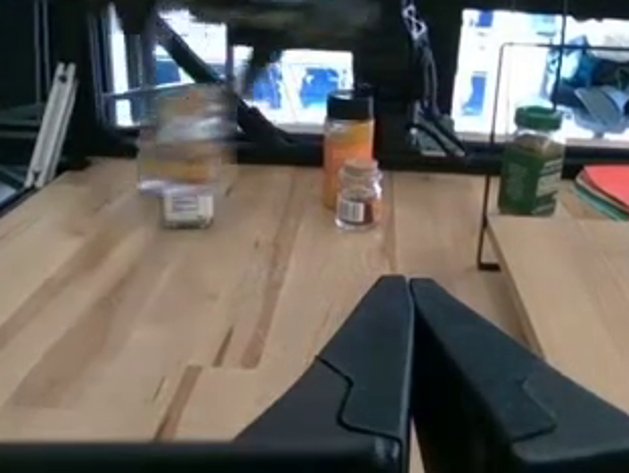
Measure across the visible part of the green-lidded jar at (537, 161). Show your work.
True size ≈ 5.3 cm
Edges: (504, 158), (563, 164)
Size in the image = √((563 - 504)² + (164 - 158)²) = 59 px
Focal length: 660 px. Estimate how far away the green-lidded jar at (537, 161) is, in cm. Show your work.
Depth = focal length · true size / size in the image = 660 · 5.3 / 59 = 59.3 cm
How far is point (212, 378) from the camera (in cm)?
38.9
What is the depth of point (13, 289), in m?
0.479
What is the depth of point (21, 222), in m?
0.593
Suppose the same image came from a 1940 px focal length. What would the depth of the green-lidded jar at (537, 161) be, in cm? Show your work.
Depth = focal length · true size / size in the image = 1940 · 5.3 / 59 = 174.3 cm
